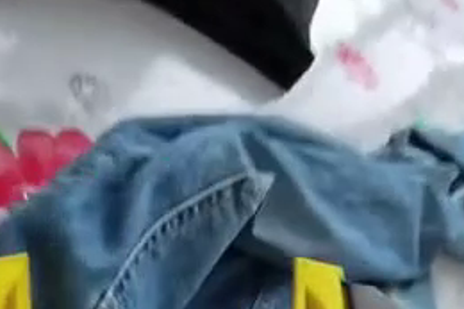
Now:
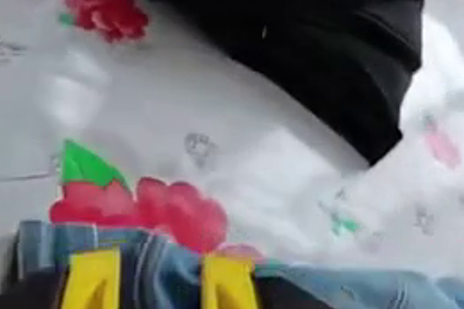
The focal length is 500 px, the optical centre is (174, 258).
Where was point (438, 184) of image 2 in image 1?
[357, 108]
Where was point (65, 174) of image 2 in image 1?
out of view
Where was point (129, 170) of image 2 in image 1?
[5, 123]
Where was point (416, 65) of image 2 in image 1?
out of view
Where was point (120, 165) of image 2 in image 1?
out of view
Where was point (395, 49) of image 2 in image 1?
out of view
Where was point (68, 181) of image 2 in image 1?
out of view
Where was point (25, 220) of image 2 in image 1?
out of view
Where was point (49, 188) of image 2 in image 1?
out of view
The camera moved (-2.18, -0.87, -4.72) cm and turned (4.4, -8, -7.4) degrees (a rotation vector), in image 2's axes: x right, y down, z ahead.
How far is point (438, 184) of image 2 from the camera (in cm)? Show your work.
In image 1: (357, 108)
Lens distortion: too large to triangulate
Depth by eye ≈ 59.7 cm
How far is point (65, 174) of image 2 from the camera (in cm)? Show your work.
In image 1: out of view, so can't triangulate
Depth by eye ≈ 36.1 cm
